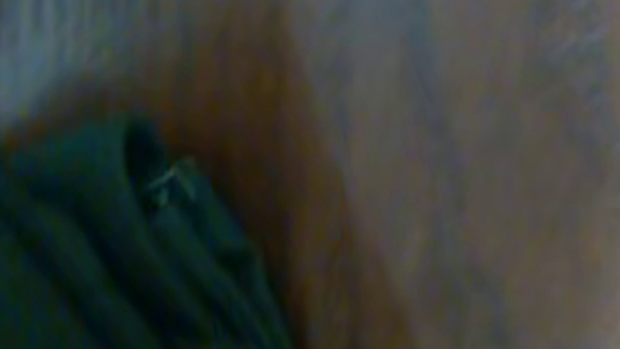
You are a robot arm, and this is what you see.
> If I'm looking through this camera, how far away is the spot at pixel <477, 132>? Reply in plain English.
That's 8.4cm.
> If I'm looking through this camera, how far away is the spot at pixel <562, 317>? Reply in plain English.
That's 8.6cm.
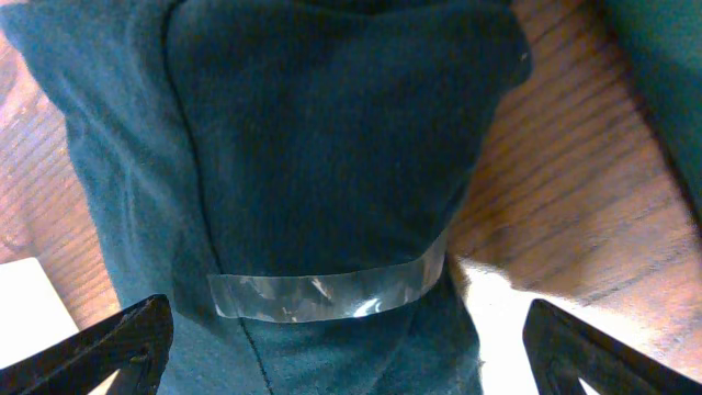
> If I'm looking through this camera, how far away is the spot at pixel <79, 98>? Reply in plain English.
That's 13.0cm.
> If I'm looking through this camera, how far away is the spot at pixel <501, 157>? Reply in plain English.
That's 10.1cm.
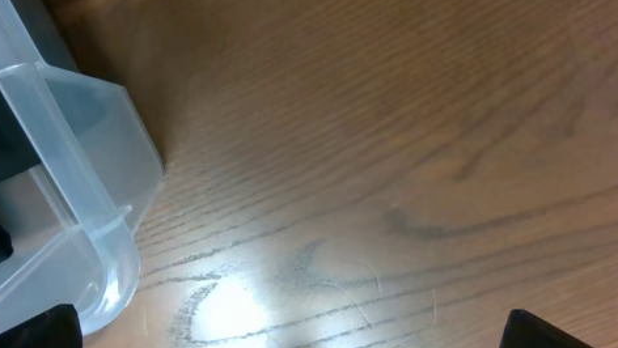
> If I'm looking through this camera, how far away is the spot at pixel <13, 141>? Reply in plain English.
That's 19.7cm.
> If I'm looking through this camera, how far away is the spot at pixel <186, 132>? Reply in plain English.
That's 26.3cm.
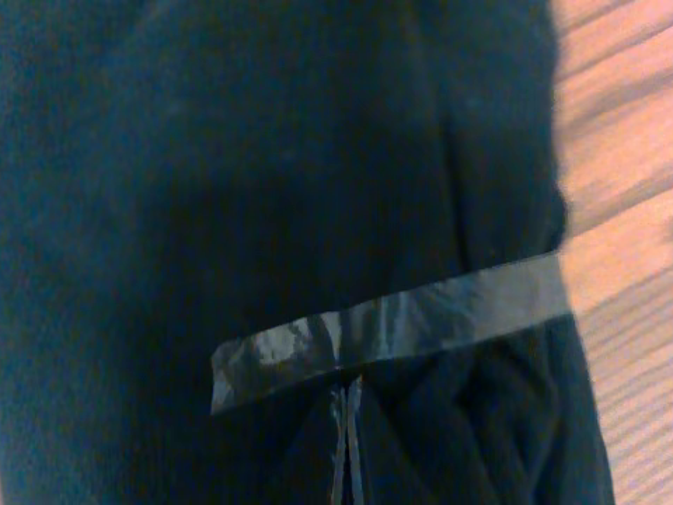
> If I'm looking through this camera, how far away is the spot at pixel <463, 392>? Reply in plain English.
That's 12.0cm.
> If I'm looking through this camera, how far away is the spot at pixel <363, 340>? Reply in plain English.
That's 12.3cm.
